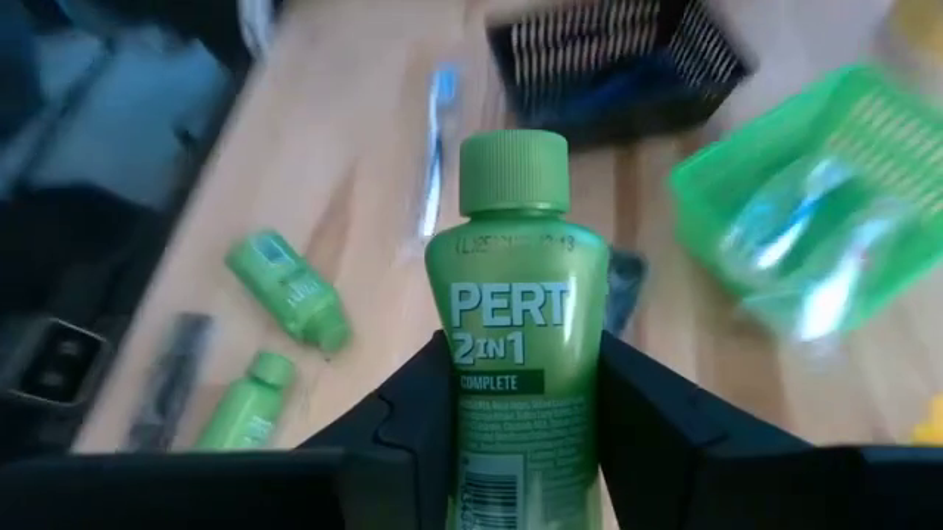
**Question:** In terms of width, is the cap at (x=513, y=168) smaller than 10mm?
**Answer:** no

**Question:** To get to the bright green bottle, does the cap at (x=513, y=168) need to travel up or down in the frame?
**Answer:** down

